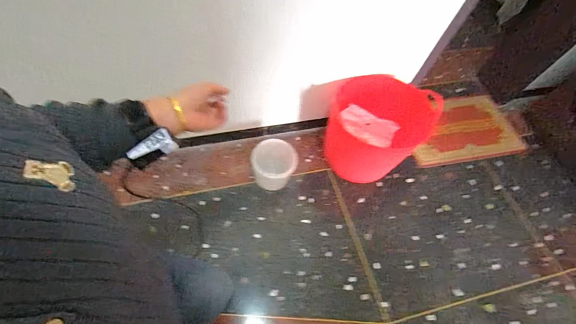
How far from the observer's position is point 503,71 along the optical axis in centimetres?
188.0

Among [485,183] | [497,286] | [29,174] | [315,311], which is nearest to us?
[29,174]

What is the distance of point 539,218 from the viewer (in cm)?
150.6

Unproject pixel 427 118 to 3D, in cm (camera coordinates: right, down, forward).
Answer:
(65.0, -20.4, 136.9)

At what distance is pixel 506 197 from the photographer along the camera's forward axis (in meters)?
1.548

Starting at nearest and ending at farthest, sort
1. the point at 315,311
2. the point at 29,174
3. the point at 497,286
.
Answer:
the point at 29,174 → the point at 315,311 → the point at 497,286

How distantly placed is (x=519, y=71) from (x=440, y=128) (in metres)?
0.664

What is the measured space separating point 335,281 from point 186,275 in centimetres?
64.5

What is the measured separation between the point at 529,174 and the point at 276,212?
140.4 centimetres

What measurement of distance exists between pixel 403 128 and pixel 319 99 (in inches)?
17.39

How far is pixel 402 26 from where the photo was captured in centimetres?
114.5

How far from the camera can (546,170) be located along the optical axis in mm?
1625

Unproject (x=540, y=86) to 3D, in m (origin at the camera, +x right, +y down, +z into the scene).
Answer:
(1.469, -0.444, 1.749)

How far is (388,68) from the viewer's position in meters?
1.346

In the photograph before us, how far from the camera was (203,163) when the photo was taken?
1.455 meters

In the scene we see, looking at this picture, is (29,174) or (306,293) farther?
(306,293)

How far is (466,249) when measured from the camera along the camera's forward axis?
139.7 cm

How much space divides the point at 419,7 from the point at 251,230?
3.687 feet

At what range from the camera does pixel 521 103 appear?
180.0 cm

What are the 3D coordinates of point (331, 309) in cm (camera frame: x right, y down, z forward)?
(17.5, 61.9, 118.9)

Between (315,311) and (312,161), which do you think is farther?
(312,161)

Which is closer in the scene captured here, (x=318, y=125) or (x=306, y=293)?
(x=306, y=293)

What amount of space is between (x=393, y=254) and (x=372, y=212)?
8.55 inches
